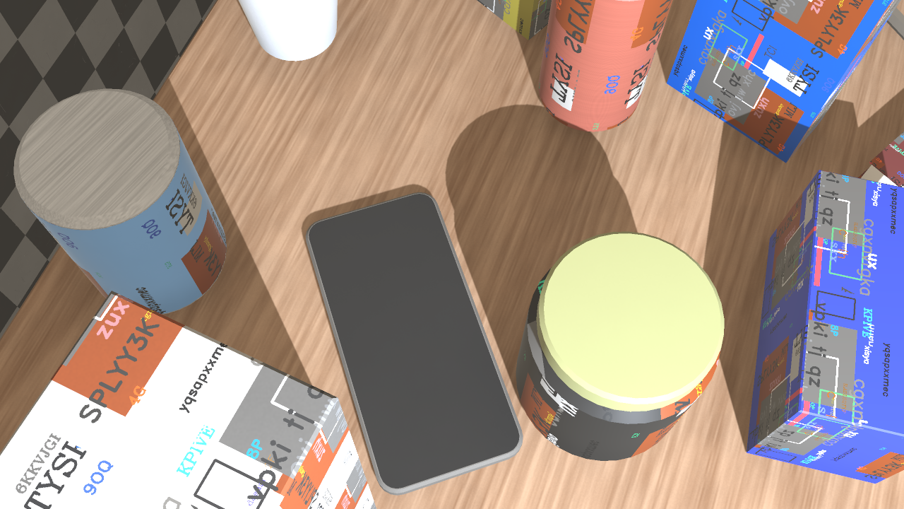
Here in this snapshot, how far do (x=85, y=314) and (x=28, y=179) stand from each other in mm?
112

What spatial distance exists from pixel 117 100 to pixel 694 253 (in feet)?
1.03

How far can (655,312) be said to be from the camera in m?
0.40

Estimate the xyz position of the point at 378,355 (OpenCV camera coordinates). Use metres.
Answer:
(-0.038, 0.053, 0.483)

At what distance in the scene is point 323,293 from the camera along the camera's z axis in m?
0.50

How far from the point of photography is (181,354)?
0.644ft

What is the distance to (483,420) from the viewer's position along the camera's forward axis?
0.47m

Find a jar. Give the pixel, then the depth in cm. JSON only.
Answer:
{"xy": [618, 345], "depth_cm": 39.4}

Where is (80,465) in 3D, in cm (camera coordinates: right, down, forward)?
(-7.5, 4.2, 18.6)

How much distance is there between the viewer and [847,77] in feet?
1.66

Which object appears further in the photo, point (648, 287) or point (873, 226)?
point (873, 226)

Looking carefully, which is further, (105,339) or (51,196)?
(51,196)

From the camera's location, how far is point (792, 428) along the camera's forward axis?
0.42 m

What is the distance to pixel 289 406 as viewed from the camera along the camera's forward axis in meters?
0.19

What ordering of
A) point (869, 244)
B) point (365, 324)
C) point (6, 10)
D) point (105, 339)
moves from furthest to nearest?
point (6, 10) → point (365, 324) → point (869, 244) → point (105, 339)

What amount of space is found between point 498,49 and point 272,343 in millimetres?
231

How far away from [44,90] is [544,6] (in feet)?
1.82

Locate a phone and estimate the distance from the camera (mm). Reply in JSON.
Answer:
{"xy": [412, 344], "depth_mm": 486}

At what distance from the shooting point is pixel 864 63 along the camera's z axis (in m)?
0.58
